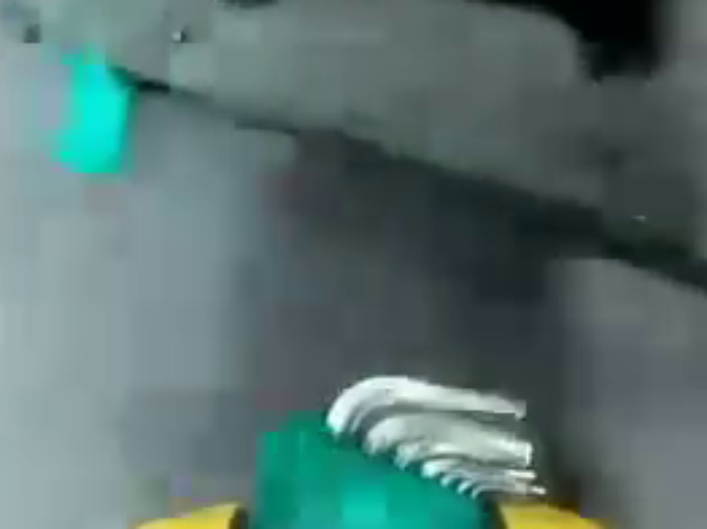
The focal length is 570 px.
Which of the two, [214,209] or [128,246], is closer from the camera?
[214,209]

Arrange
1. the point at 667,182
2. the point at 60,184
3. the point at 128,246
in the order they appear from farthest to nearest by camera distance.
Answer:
the point at 60,184
the point at 128,246
the point at 667,182

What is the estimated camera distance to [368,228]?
0.447ft

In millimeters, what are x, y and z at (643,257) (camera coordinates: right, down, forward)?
(58, -1, 104)

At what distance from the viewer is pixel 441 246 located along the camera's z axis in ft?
0.416

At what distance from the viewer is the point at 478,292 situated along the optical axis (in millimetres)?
122

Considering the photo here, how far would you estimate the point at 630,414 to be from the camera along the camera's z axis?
104 mm

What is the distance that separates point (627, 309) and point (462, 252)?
0.125ft

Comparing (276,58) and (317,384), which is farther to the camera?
(317,384)

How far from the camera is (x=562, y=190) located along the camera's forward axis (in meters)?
0.078

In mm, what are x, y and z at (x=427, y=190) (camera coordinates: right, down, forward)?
(17, -17, 128)

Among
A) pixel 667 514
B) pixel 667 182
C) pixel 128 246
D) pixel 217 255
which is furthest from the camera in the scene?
pixel 128 246

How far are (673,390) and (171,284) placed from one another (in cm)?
14.0

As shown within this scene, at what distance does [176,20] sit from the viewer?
0.121 meters

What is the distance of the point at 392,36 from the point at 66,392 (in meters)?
0.186

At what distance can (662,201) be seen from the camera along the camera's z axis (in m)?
0.070

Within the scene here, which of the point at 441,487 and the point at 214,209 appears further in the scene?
the point at 214,209

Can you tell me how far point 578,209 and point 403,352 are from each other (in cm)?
6.3

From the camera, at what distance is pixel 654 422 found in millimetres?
101

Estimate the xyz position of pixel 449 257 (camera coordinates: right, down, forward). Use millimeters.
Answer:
(21, -1, 126)

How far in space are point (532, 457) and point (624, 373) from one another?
2.6cm

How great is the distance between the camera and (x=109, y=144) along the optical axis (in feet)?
0.597
